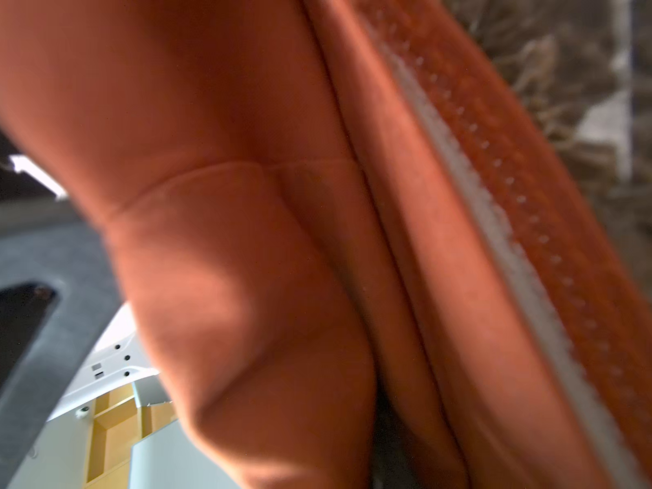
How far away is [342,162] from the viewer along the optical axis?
55 mm

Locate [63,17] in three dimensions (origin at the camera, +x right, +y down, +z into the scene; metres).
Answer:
(-0.039, -0.032, 0.044)

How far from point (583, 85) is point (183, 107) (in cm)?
5.8

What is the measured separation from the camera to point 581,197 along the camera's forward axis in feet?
0.116

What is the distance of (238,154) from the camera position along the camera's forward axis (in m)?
0.053

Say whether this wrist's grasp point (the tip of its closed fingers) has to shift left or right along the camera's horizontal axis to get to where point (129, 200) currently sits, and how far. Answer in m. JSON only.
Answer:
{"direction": "left", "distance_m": 0.039}

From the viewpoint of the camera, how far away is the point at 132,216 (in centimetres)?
4.7

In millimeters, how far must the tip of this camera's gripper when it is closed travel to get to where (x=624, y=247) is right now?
86

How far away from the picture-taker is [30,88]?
4.4 cm

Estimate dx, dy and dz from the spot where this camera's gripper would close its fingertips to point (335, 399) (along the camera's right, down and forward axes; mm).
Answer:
(-5, -21, -40)

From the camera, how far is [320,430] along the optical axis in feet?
0.176

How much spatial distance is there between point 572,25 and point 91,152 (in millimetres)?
68

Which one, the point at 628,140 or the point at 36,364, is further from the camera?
the point at 36,364

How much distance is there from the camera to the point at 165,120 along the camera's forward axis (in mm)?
47

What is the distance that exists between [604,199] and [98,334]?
9.3cm

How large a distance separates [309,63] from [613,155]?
0.049 meters

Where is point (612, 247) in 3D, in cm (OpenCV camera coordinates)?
(3.9, 0.0, 3.4)

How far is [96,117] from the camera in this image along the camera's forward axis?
0.046m

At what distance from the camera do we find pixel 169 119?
0.047m

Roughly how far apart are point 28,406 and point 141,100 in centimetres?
6.7

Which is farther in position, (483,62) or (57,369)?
(57,369)

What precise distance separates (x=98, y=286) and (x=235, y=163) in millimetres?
36

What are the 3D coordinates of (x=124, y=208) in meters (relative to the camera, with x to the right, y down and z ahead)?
(-0.033, -0.005, 0.047)

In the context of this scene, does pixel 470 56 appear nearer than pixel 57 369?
Yes
